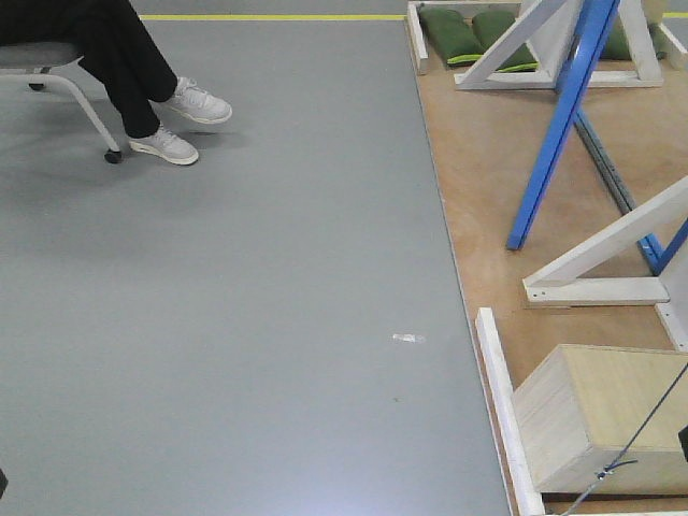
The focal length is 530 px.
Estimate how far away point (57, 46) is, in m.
1.715
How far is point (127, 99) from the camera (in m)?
1.793
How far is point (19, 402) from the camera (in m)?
1.346
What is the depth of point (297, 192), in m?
1.881
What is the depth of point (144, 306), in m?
1.575
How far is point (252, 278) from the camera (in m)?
1.634
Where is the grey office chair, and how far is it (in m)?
(45, 56), 1.682 m
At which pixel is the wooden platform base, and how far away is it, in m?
(642, 132), 2.052 m
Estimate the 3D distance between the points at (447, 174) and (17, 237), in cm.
147.5
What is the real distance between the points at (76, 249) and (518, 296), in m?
1.402
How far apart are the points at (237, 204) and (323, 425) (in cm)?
85.8
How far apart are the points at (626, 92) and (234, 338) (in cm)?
188.8
